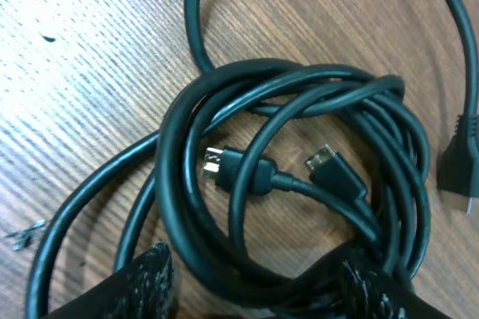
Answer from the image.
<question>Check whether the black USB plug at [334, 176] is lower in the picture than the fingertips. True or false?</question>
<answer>False.</answer>
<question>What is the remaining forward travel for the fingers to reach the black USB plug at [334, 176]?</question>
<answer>Estimated 0.035 m.</answer>
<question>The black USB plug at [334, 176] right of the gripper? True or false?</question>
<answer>True</answer>
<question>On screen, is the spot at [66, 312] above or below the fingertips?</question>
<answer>In the frame, the spot at [66, 312] is below the fingertips.</answer>
